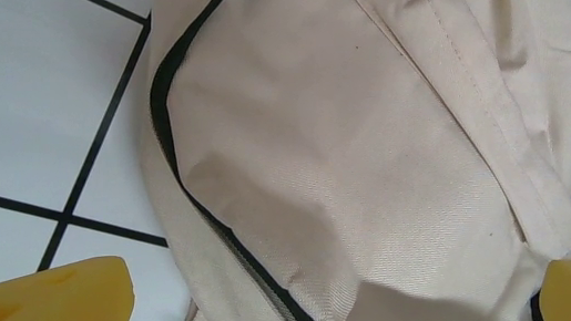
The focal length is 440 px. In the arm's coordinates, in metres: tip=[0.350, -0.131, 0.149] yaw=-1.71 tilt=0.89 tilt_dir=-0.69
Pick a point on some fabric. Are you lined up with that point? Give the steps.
Fabric: pixel (344, 184)
Spot straight below the gripper: (181, 256)
Offset right in the image ≈ 0.067 m
Offset up in the image ≈ 0.034 m
Image right, in the arm's axes = (cos(yaw), sin(yaw)) = (cos(-1.71), sin(-1.71)) = (-0.139, -0.990)
Image up, in the arm's axes = (-sin(yaw), cos(yaw)) = (0.990, -0.139)
Move = offset right × image right + offset up × image up = 0.067 × (-0.139, -0.990) + 0.034 × (0.990, -0.139) = (0.024, -0.071) m
New position = tip + move = (0.350, -0.131) + (0.024, -0.071) = (0.374, -0.202) m
Length of the move = √(0.024² + (-0.071)²) = 0.075 m
Lined up (within 0.02 m)? 0.075 ≥ 0.02, so no
